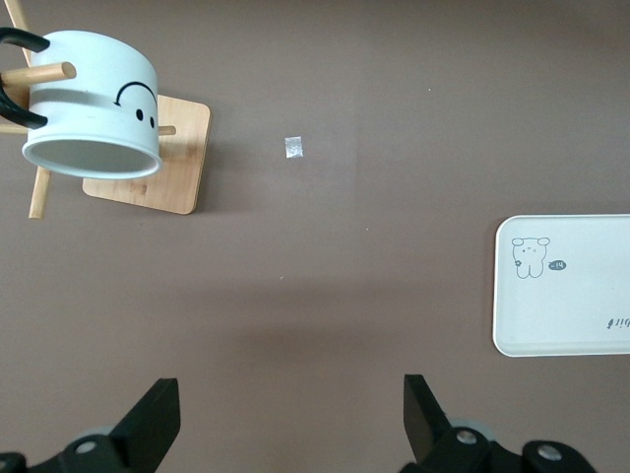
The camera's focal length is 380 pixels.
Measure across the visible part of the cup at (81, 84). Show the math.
True size ≈ 11.9 cm
Edges: (81, 32), (81, 176)
Size in the image = 176 - 32 = 144 px
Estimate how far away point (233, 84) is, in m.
0.550
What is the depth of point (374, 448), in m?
0.603
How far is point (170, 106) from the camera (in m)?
0.542
